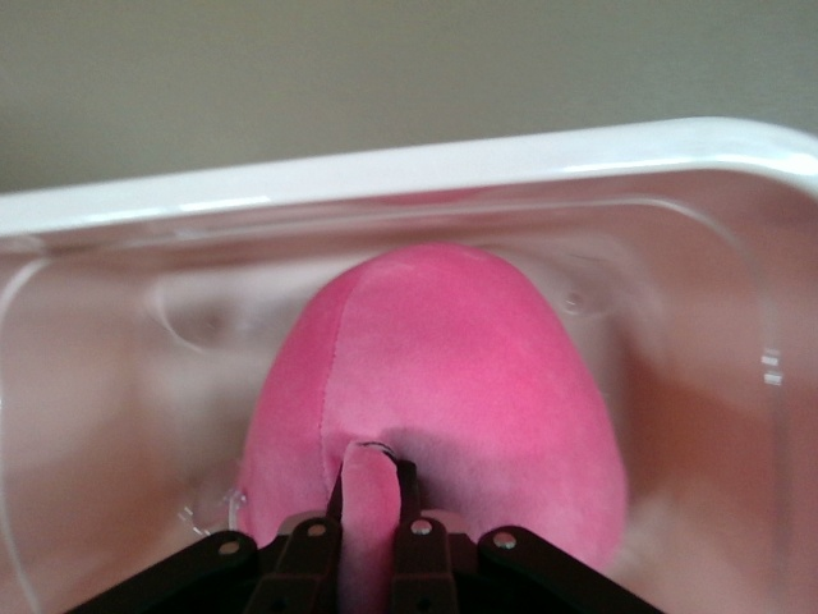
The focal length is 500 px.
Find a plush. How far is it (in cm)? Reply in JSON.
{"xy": [430, 352], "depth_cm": 17.0}
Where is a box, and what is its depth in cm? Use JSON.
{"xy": [155, 293], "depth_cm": 28.2}
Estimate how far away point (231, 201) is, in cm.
13.1
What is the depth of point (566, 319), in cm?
27.0
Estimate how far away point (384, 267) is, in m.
0.19
